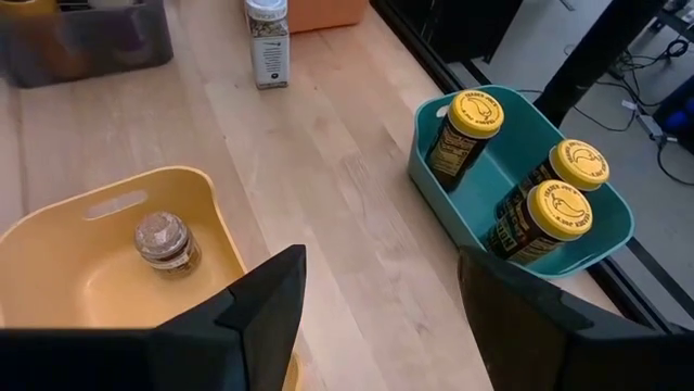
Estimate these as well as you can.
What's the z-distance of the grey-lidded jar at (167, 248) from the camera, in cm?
26.5 cm.
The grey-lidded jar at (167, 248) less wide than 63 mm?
Yes.
